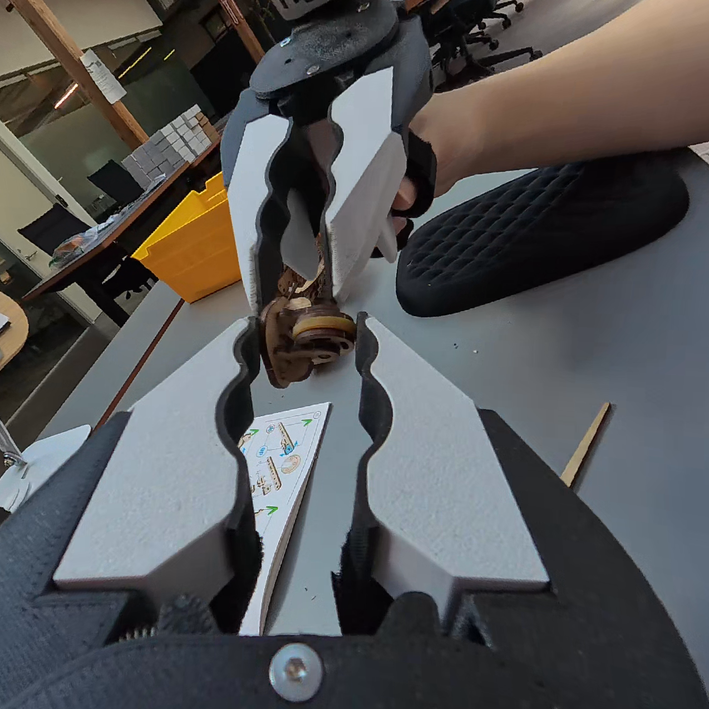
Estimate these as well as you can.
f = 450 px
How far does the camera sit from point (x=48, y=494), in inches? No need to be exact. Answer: about 3 inches
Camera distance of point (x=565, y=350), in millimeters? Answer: about 253 millimeters
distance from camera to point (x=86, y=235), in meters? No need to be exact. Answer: about 2.43 meters
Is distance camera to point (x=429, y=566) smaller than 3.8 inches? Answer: yep
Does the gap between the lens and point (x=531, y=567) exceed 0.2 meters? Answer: nope
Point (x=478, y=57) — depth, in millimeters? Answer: about 3735 millimeters
